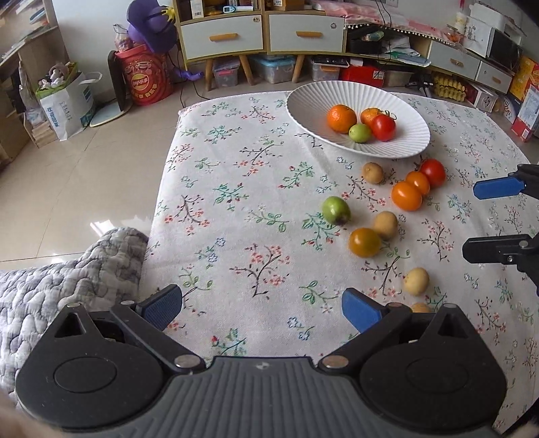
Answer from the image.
In the picture, would the small orange fruit at pixel x=341, y=117 be moved right or left to get to the red tomato at pixel x=433, y=169?
(A) right (B) left
(A)
Going by the photo, to move the white ribbed plate at pixel x=309, y=102 to where the red tomato at pixel x=433, y=169 is, would you go right or left?
(A) right (B) left
(A)
Pretend the robot grabs the green fruit at pixel x=336, y=210 and brings it to the red tomato at pixel x=433, y=169. Does the gripper carry it left or right in the frame?
(A) right (B) left
(A)
To reach the white ribbed plate at pixel x=309, y=102, which is stationary, would the green fruit at pixel x=336, y=210 move closer to the camera or farther from the camera?
(A) closer (B) farther
(B)
